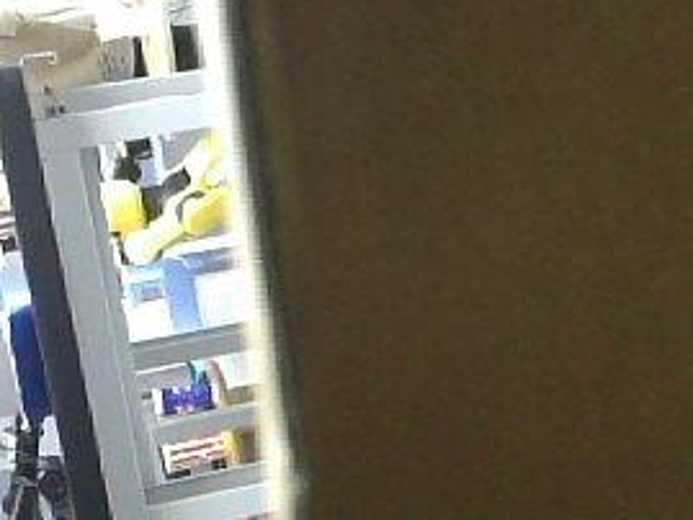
What's the distance from my viewpoint to the point at (171, 217)?
a: 1.71 meters b: 3.28 meters
b
Tell me how far it is between the point at (171, 217) and the point at (19, 86).
a: 3.25 meters b: 1.61 meters
b
Range to the point at (99, 220)?
a: 1.75 meters b: 1.18 meters c: 0.80 meters
a
